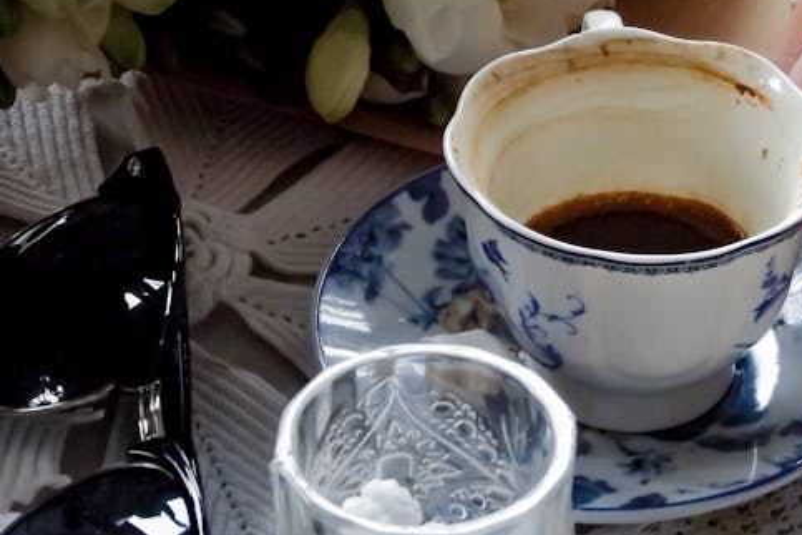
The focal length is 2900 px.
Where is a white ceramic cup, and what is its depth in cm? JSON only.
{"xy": [655, 152], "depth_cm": 62.5}
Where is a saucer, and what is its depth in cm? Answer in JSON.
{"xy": [611, 471], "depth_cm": 57.3}
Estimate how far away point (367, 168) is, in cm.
66.4
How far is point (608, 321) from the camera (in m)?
0.57
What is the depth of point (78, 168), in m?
0.65
